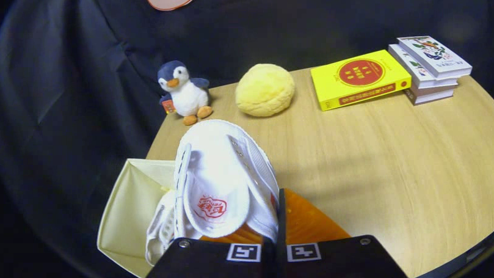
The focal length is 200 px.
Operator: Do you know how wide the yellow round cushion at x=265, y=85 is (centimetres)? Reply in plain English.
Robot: The estimated width of the yellow round cushion at x=265, y=85 is 15.5 centimetres.
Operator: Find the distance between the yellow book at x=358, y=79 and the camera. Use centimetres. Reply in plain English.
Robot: In this image, the depth of the yellow book at x=358, y=79 is roughly 49.7 centimetres.
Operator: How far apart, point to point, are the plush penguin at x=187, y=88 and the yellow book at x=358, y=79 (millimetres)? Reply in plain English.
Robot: The distance separating the plush penguin at x=187, y=88 and the yellow book at x=358, y=79 is roughly 495 millimetres.
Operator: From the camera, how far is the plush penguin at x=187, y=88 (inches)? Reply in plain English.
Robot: Looking through the camera, the plush penguin at x=187, y=88 is about 22.4 inches away.
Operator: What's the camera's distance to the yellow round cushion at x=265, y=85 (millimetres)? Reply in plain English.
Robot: The camera sees the yellow round cushion at x=265, y=85 at a depth of 495 millimetres.
